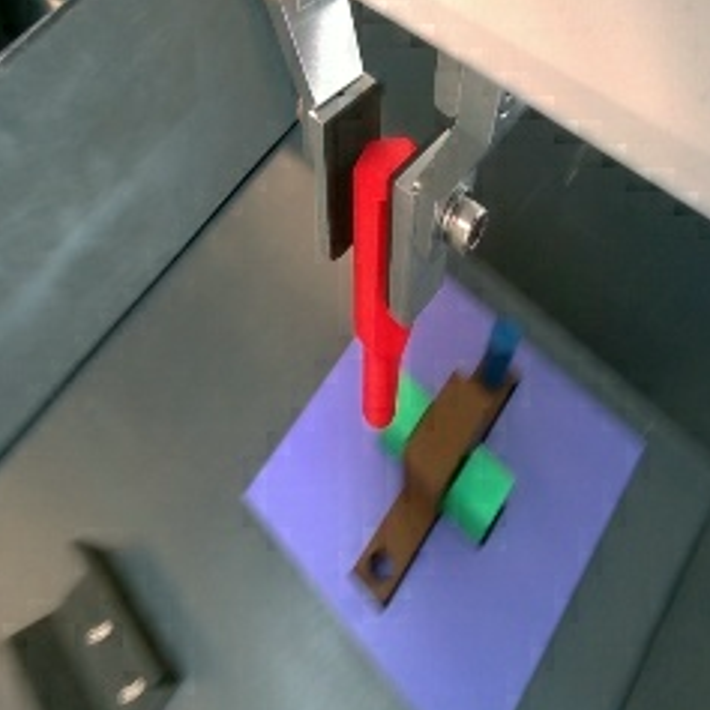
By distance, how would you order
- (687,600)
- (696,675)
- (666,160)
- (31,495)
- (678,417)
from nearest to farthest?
(666,160) < (696,675) < (687,600) < (678,417) < (31,495)

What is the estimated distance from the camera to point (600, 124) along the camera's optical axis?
0.217 feet

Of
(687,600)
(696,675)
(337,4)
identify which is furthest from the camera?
(687,600)

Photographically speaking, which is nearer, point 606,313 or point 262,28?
point 606,313

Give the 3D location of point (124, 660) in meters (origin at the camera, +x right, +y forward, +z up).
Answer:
(-0.198, 0.396, -0.197)

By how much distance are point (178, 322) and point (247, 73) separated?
0.240 m

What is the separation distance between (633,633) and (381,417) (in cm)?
31.0

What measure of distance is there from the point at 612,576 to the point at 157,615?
0.395 meters

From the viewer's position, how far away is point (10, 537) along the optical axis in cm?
44.9

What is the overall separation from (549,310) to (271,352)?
285 millimetres

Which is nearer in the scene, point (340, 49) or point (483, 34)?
point (483, 34)

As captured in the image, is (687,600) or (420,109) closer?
(687,600)

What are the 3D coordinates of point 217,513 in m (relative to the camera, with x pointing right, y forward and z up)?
(-0.130, 0.439, -0.112)

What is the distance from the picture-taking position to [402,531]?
35.5 cm

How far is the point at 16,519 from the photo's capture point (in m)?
0.455

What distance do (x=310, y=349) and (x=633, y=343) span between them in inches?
11.94

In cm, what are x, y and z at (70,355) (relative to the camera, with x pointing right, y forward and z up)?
(-30.5, 49.6, 0.0)

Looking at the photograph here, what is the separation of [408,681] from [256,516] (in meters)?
0.178

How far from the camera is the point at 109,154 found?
1.639 feet

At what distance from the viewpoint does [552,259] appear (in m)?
0.436

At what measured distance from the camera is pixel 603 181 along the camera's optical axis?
368mm

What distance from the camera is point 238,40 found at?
21.71 inches

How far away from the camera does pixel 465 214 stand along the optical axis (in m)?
0.111
